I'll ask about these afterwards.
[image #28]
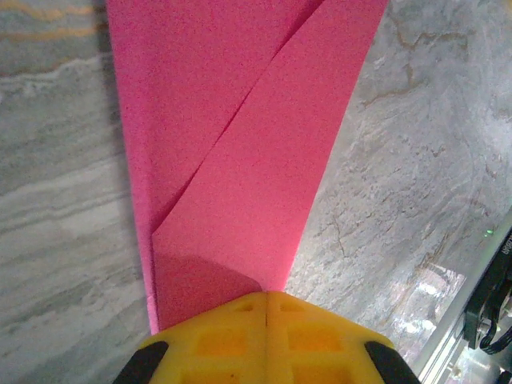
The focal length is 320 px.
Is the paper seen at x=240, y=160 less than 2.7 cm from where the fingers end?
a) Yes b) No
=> b
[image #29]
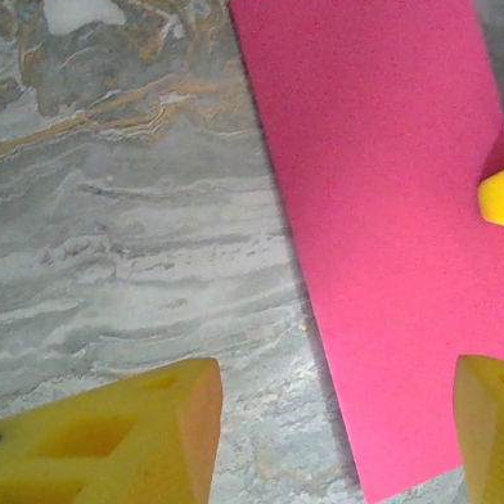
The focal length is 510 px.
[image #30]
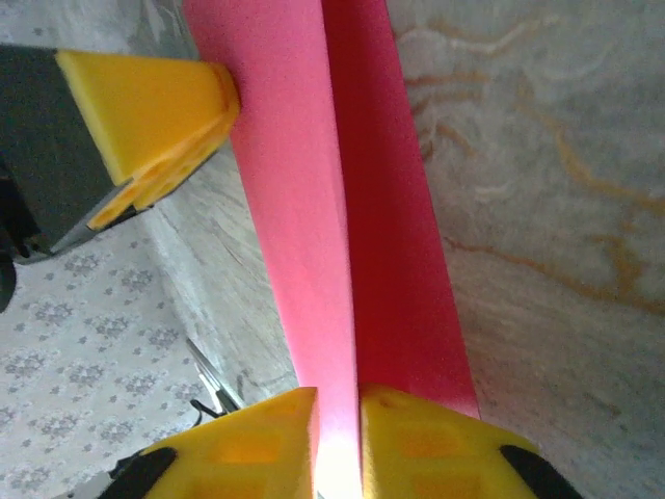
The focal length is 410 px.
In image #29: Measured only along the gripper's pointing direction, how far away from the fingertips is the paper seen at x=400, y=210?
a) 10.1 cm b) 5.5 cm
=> a
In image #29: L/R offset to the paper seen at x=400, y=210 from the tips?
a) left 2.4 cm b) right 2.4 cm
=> b
